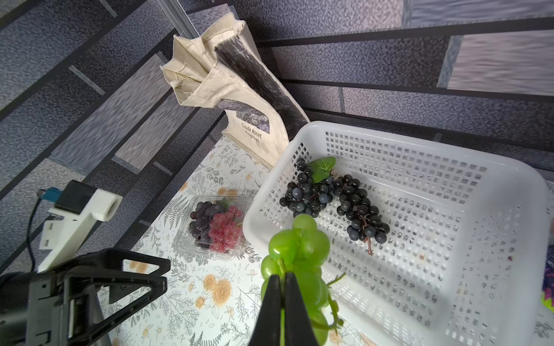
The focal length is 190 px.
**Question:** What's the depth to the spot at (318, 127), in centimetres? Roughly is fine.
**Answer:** About 40 centimetres

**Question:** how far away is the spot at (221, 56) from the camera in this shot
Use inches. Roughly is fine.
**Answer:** About 14 inches

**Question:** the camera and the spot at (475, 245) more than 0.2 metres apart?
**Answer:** Yep

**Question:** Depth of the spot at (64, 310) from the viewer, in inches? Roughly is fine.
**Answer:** About 6 inches

